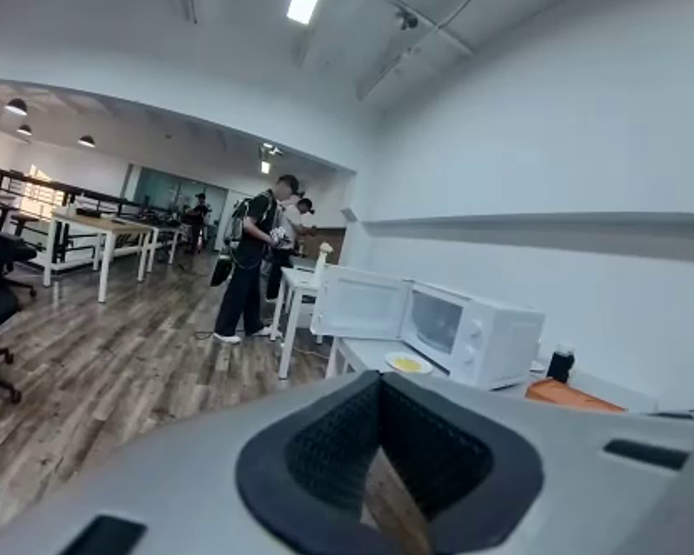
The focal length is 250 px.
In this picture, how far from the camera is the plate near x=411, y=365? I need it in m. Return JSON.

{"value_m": 0.76}

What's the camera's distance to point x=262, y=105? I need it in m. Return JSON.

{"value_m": 2.58}

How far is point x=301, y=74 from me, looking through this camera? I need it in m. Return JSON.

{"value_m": 2.64}

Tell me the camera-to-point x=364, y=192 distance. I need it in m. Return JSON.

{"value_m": 3.20}

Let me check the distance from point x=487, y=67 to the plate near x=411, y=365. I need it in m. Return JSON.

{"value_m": 2.31}

